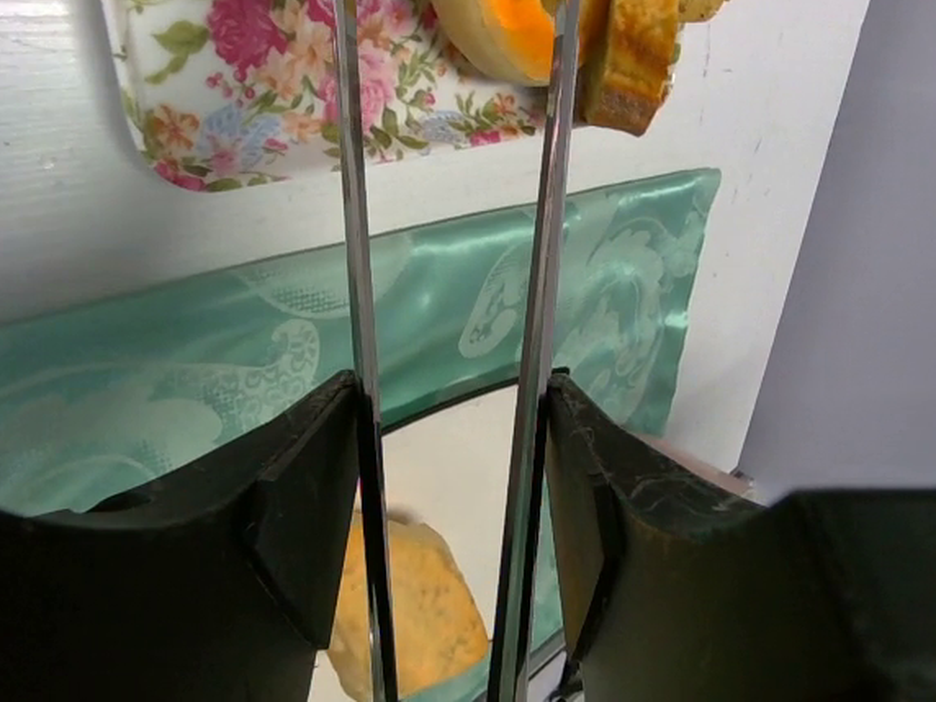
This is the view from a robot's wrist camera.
The bread located at (627,67) on the left side of the tool? Return JSON.
Answer: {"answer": false}
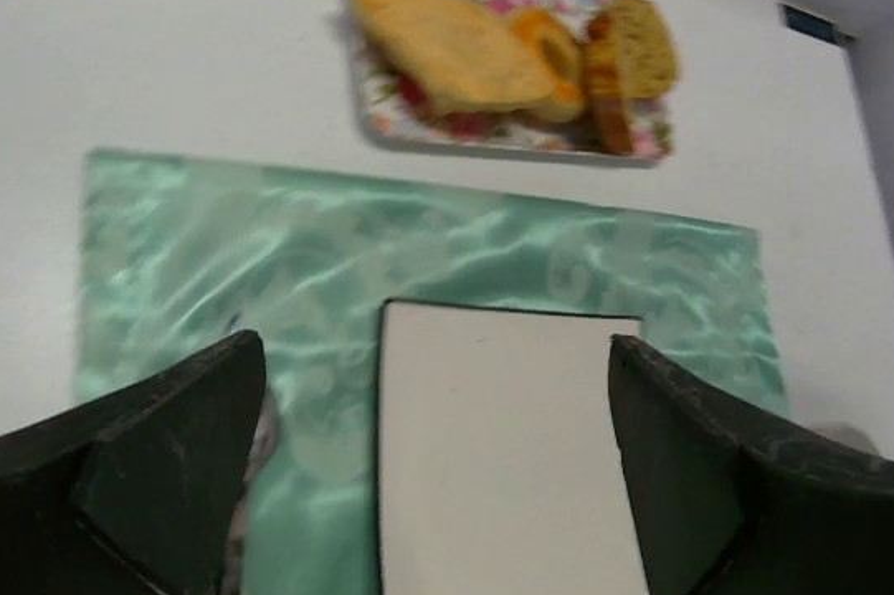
The placemat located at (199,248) on the left side of the tool? Return JSON.
Answer: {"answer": true}
